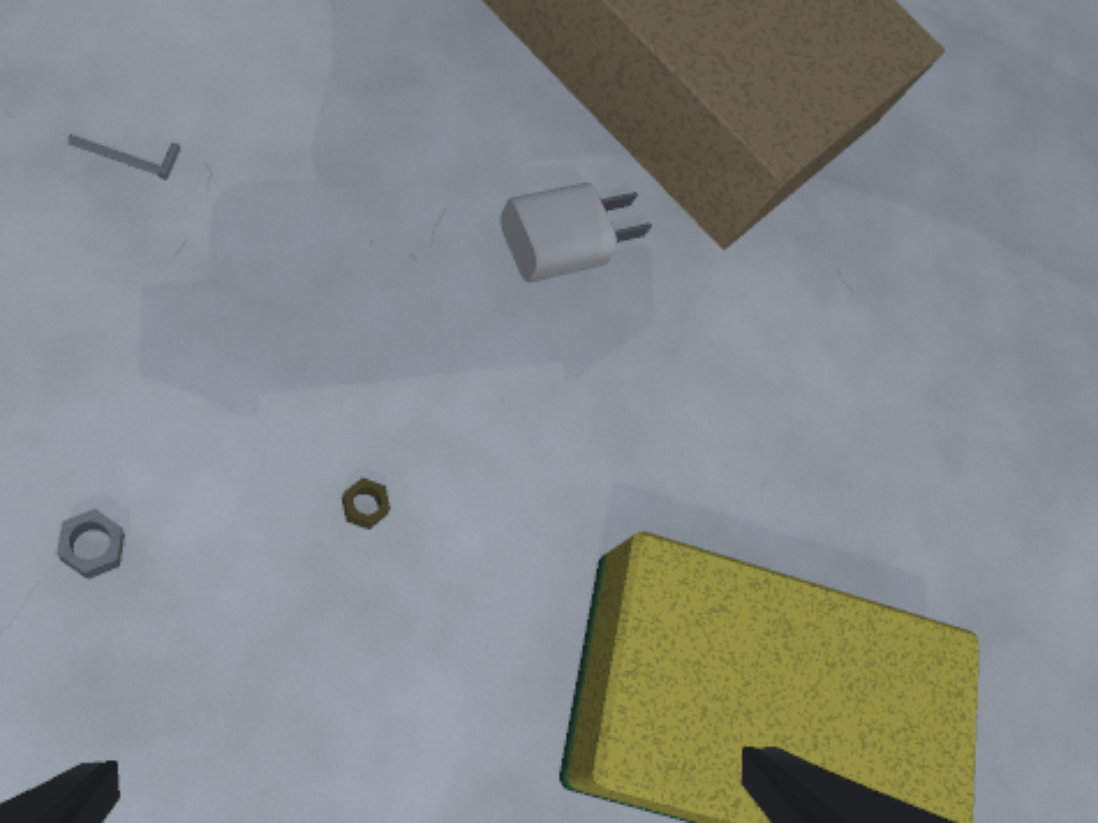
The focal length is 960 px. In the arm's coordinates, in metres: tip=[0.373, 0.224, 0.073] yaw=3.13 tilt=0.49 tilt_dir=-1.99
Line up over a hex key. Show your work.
Hex key: pixel (130, 158)
Spot straight below the gripper: (327, 792)
Error right in the image ≈ -0.065 m
Error up in the image ≈ 0.197 m
Image right, in the arm's axes = (cos(yaw), sin(yaw)) = (cos(3.13), sin(3.13)) = (-1.000, 0.012)
Image up, in the arm's axes = (-sin(yaw), cos(yaw)) = (-0.012, -1.000)
Move = error right * image right + error up * image up = -0.065 * (-1.000, 0.012) + 0.197 * (-0.012, -1.000) = (0.063, -0.198) m
Goal = tip + move = (0.373, 0.224) + (0.063, -0.198) = (0.436, 0.026) m
Distance to move = sqrt(0.063^2 + (-0.198)^2) = 0.208 m
Lined up already (within 0.02 m)? 0.208 >= 0.02, so no
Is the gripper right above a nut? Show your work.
Nut: pixel (371, 491)
Spot straight below the gripper: (327, 792)
Error right in the image ≈ 0.012 m
Error up in the image ≈ 0.088 m
Image right, in the arm's axes = (cos(yaw), sin(yaw)) = (cos(3.13), sin(3.13)) = (-1.000, 0.012)
Image up, in the arm's axes = (-sin(yaw), cos(yaw)) = (-0.012, -1.000)
Move = error right * image right + error up * image up = 0.012 * (-1.000, 0.012) + 0.088 * (-0.012, -1.000) = (-0.013, -0.088) m
Goal = tip + move = (0.373, 0.224) + (-0.013, -0.088) = (0.360, 0.136) m
Distance to move = sqrt((-0.013)^2 + (-0.088)^2) = 0.089 m
Lined up (within 0.02 m)? 0.089 >= 0.02, so no
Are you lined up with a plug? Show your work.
Plug: pixel (565, 230)
Spot straight below the gripper: (327, 792)
Error right in the image ≈ 0.076 m
Error up in the image ≈ 0.178 m
Image right, in the arm's axes = (cos(yaw), sin(yaw)) = (cos(3.13), sin(3.13)) = (-1.000, 0.012)
Image up, in the arm's axes = (-sin(yaw), cos(yaw)) = (-0.012, -1.000)
Move = error right * image right + error up * image up = 0.076 * (-1.000, 0.012) + 0.178 * (-0.012, -1.000) = (-0.078, -0.177) m
Goal = tip + move = (0.373, 0.224) + (-0.078, -0.177) = (0.295, 0.047) m
Distance to move = sqrt((-0.078)^2 + (-0.177)^2) = 0.193 m
Lined up (within 0.02 m)? 0.193 >= 0.02, so no
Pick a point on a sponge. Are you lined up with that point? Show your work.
Sponge: pixel (761, 678)
Spot straight below the gripper: (327, 792)
Error right in the image ≈ 0.120 m
Error up in the image ≈ 0.028 m
Image right, in the arm's axes = (cos(yaw), sin(yaw)) = (cos(3.13), sin(3.13)) = (-1.000, 0.012)
Image up, in the arm's axes = (-sin(yaw), cos(yaw)) = (-0.012, -1.000)
Move = error right * image right + error up * image up = 0.120 * (-1.000, 0.012) + 0.028 * (-0.012, -1.000) = (-0.120, -0.027) m
Goal = tip + move = (0.373, 0.224) + (-0.120, -0.027) = (0.253, 0.197) m
Distance to move = sqrt((-0.120)^2 + (-0.027)^2) = 0.123 m
Lined up (within 0.02 m)? 0.123 >= 0.02, so no
